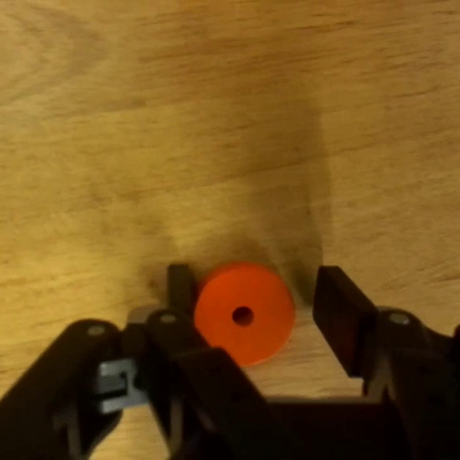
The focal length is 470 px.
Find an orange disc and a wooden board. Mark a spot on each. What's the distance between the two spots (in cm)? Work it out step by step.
Orange disc: pixel (244, 308), depth ≈ 16.4 cm
Wooden board: pixel (23, 149), depth ≈ 16.1 cm
Difference in the image plane ≈ 9.4 cm
Depth difference = 16.4 - 16.1 = 0.3 cm
Total distance = sqrt(difference in the image plane^2 + depth difference^2) = sqrt(9.4^2 + 0.3^2) = 9.4 cm
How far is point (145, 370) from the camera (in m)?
0.117
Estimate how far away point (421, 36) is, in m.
0.164
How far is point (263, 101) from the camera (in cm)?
16.4
